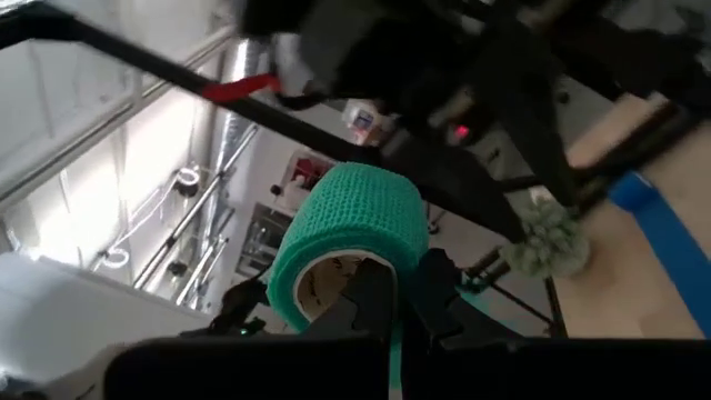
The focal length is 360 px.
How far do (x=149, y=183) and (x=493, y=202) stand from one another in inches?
181.06

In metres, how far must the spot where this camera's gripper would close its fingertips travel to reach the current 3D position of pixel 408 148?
0.089

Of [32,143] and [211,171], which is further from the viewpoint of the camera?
[211,171]

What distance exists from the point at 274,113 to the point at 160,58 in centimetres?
22.1

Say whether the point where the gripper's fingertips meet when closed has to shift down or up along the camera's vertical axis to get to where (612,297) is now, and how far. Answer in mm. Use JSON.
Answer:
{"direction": "down", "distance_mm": 133}

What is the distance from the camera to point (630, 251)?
56.4cm

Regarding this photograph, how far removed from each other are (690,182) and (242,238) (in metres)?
5.362

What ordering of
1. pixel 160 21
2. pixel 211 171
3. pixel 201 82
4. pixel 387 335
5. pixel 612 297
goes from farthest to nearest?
pixel 211 171, pixel 160 21, pixel 201 82, pixel 612 297, pixel 387 335

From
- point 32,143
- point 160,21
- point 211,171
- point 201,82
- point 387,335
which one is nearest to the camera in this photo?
point 387,335

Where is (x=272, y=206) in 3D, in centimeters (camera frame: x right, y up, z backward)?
(-124.4, -6.7, -521.4)

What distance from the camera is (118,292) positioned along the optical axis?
261.3 centimetres

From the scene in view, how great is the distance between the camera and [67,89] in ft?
8.192

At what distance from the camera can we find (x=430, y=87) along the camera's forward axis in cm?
18.2

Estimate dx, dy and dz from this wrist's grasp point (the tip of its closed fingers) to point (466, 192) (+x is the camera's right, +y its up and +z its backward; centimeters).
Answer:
(3.9, 2.3, -5.6)

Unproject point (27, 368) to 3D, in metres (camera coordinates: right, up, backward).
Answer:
(-2.034, -1.023, -2.181)

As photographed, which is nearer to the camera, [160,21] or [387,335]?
[387,335]

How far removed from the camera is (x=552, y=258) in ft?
1.957

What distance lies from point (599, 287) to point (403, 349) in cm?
64.6

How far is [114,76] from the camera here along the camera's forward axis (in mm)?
2834

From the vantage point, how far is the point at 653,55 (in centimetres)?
50.0

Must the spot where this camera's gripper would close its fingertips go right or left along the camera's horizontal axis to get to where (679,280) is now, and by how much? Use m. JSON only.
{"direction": "right", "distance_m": 0.424}

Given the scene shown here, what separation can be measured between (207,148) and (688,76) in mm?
4894

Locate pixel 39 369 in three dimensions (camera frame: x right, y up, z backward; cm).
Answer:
(-197.6, -103.9, -219.8)

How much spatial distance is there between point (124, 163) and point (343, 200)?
13.444ft

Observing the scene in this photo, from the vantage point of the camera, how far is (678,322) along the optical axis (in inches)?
18.22

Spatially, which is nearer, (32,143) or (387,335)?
(387,335)

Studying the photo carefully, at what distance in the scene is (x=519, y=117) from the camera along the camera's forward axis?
0.467 feet
